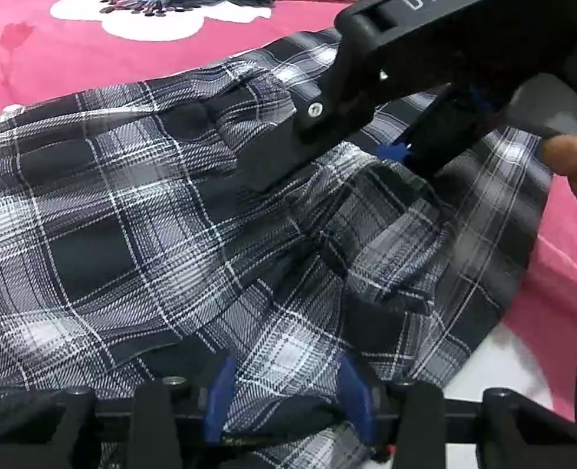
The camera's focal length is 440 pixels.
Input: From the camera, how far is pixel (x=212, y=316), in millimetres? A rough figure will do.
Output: ~176 mm
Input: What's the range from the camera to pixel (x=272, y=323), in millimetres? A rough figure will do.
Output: ~181 mm
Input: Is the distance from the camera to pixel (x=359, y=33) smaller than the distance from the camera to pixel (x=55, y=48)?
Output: yes
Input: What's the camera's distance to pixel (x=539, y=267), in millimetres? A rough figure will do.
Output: ~239 mm
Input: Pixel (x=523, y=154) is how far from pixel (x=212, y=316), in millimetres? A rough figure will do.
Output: ~262 mm
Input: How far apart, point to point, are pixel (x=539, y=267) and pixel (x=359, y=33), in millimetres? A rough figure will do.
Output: ~192 mm
